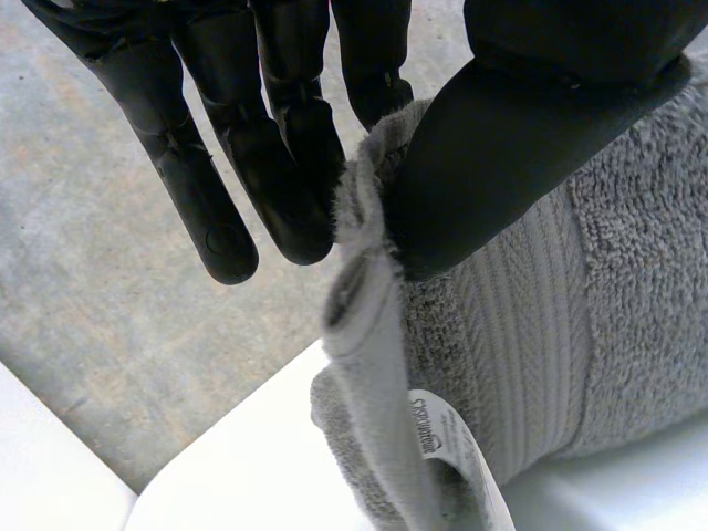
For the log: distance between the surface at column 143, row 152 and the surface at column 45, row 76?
13.5cm.
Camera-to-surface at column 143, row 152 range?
55.0cm.
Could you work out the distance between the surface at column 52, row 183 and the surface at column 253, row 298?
28.2cm.
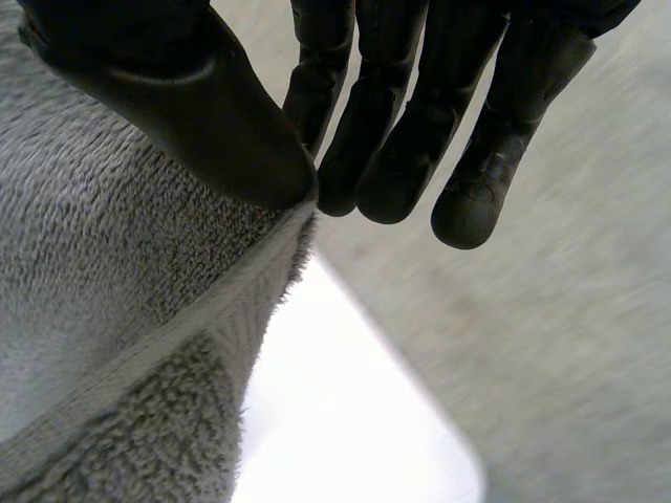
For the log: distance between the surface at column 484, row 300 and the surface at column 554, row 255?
12.6cm.
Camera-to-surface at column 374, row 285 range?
75.6cm.
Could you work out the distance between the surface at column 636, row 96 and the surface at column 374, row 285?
47.4cm.
